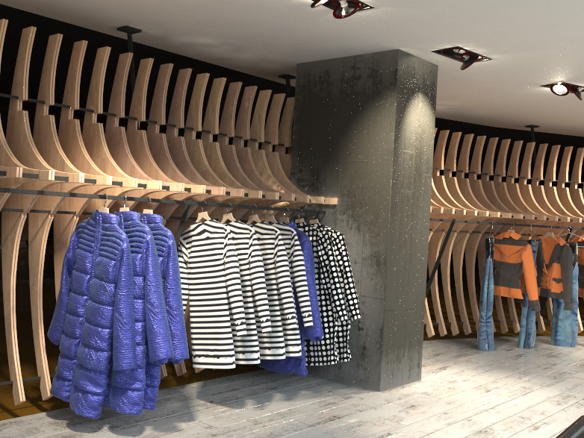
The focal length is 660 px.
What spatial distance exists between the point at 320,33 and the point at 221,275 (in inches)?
78.2

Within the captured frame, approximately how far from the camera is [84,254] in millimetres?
4187

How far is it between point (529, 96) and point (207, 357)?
4413 mm

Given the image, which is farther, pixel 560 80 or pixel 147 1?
pixel 560 80

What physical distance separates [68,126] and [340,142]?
2208 mm

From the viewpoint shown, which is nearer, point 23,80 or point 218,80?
point 23,80

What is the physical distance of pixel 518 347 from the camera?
7.61 m

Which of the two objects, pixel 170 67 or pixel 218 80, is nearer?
pixel 170 67

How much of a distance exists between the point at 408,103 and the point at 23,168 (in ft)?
9.87

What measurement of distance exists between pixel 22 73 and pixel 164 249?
4.96 ft

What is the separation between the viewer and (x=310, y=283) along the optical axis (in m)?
5.13

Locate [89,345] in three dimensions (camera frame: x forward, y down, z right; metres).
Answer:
(4.06, 0.77, -1.22)

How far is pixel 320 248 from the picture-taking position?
17.3ft

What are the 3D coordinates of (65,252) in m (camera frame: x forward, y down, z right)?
(4.69, 0.23, -1.57)

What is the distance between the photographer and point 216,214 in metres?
5.57

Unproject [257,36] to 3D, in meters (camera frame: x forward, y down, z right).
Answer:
(5.22, -1.44, -0.27)

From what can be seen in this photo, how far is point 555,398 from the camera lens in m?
5.36

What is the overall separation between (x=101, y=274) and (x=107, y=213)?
1.23 feet

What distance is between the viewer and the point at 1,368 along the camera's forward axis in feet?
18.3

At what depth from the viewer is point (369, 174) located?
5466 mm

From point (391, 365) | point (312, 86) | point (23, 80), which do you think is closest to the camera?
point (23, 80)

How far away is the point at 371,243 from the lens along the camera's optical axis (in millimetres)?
5426

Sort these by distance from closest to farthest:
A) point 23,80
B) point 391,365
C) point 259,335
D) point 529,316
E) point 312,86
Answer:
point 23,80
point 259,335
point 391,365
point 312,86
point 529,316
